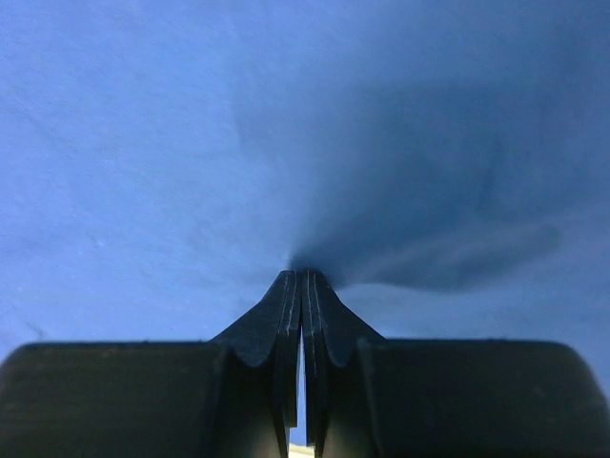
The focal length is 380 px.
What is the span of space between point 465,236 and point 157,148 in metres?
0.101

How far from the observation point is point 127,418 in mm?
29

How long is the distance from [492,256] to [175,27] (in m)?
0.113

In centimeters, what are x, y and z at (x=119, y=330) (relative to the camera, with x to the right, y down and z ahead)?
(-10.3, 5.8, 20.9)

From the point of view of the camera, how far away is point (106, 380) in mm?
30

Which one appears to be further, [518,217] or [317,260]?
[317,260]

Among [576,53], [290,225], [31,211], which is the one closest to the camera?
[576,53]

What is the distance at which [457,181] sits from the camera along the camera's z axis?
0.349 ft

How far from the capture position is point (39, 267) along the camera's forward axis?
18.1 cm

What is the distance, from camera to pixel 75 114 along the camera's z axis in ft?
0.384

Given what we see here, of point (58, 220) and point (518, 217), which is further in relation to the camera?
point (58, 220)

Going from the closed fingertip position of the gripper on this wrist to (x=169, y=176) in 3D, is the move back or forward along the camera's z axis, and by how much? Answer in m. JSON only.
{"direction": "back", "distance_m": 0.022}

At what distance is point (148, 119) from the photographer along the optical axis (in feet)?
0.372

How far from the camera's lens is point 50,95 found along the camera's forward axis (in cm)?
11.4

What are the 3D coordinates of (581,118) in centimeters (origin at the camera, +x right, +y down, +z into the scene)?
(6.7, -2.6, 8.9)

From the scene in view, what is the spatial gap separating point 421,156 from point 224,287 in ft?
0.325

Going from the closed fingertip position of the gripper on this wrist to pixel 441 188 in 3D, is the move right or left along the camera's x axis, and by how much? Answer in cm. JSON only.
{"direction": "right", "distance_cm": 4.3}

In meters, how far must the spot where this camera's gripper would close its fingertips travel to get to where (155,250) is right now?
0.059

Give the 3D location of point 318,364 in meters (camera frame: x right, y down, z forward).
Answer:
(0.003, 0.027, 0.073)

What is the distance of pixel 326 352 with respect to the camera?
0.068 metres

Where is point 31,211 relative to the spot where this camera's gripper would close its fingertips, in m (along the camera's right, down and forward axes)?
(-0.109, -0.025, 0.004)

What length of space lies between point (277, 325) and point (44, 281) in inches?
6.33

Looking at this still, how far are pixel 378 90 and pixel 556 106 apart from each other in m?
0.042

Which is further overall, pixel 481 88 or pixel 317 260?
pixel 317 260

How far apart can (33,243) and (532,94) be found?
19.7 cm

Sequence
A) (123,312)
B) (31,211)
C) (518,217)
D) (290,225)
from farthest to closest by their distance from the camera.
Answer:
(123,312), (31,211), (290,225), (518,217)

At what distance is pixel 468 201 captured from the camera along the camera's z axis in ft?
0.360
